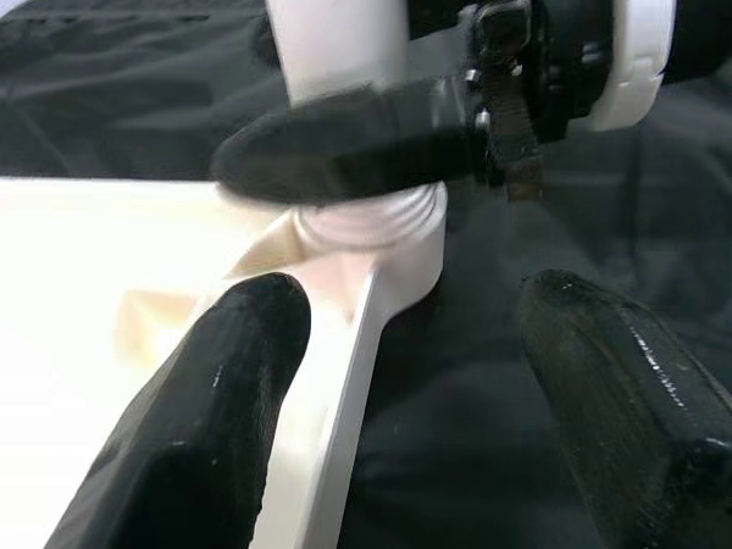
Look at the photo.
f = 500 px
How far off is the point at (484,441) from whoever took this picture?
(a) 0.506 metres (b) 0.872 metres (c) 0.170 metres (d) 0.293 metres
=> (c)
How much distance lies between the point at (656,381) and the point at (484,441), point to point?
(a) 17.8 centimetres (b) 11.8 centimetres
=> (b)
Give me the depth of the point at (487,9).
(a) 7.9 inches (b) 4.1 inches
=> (b)
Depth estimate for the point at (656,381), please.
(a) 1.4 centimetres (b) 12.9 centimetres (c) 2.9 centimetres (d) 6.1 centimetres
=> (d)
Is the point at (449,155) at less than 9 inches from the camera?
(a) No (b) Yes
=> (b)
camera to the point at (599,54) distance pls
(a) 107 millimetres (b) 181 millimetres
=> (a)
